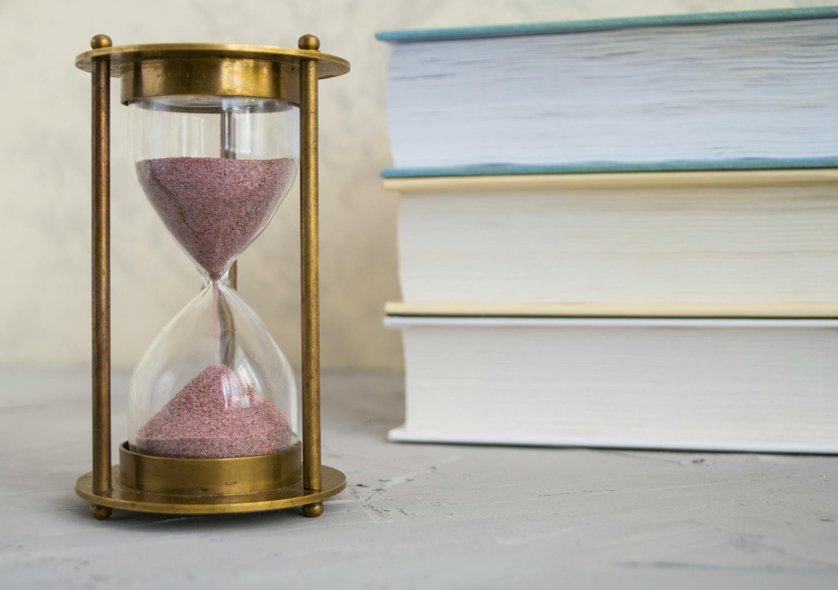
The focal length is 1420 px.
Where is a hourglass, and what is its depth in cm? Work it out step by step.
Location: (216, 337)
Opposite edges: (209, 511), (213, 45)
Apparent size = sqrt((213 - 209)**2 + (511 - 45)**2) = 466 px
Actual size ~ 14.2 cm
Distance from the camera = focal length * actual size / apparent size = 1420 * 14.2 / 466 = 43.3 cm
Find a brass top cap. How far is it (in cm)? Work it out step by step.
Location: (211, 53)
Opposite edges: (75, 58), (347, 63)
Apparent size = sqrt((347 - 75)**2 + (63 - 58)**2) = 272 px
Actual size ~ 8.1 cm
Distance from the camera = focal length * actual size / apparent size = 1420 * 8.1 / 272 = 42.3 cm
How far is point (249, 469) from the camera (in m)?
0.43
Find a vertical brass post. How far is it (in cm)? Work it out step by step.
Location: (101, 273)
Opposite edges: (101, 35), (101, 518)
Apparent size = 518 - 35 = 483 px
Actual size ~ 14.5 cm
Distance from the camera = focal length * actual size / apparent size = 1420 * 14.5 / 483 = 42.6 cm
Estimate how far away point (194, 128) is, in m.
0.43
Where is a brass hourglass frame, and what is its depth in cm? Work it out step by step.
Location: (240, 471)
Opposite edges: (206, 511), (209, 45)
Apparent size = sqrt((209 - 206)**2 + (511 - 45)**2) = 466 px
Actual size ~ 14.1 cm
Distance from the camera = focal length * actual size / apparent size = 1420 * 14.1 / 466 = 43.0 cm
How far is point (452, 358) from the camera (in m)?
0.57
